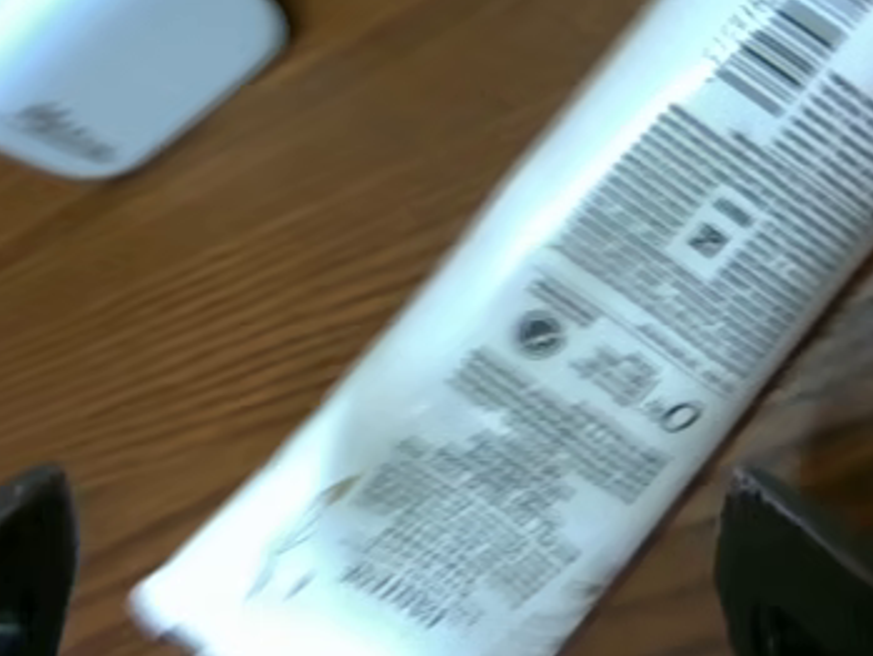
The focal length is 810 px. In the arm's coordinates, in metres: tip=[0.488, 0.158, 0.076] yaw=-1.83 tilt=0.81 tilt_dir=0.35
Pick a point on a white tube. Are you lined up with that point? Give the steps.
White tube: pixel (641, 214)
Going straight down, the gripper lands at: (561, 470)
Gap right in the picture ≈ 0.017 m
Gap up in the picture ≈ 0.044 m
Picture right, in the arm's axes = (cos(yaw), sin(yaw)) = (cos(-1.83), sin(-1.83)) = (-0.256, -0.967)
Picture up, in the arm's axes = (-sin(yaw), cos(yaw)) = (0.967, -0.256)
Move = gap right · picture right + gap up · picture up = 0.017 · (-0.256, -0.967) + 0.044 · (0.967, -0.256) = (0.038, -0.028) m
Target = tip + move = (0.488, 0.158) + (0.038, -0.028) = (0.526, 0.130) m
Length of the move = √(0.038² + (-0.028)²) = 0.047 m
Lined up (within 0.02 m)? 0.047 ≥ 0.02, so no
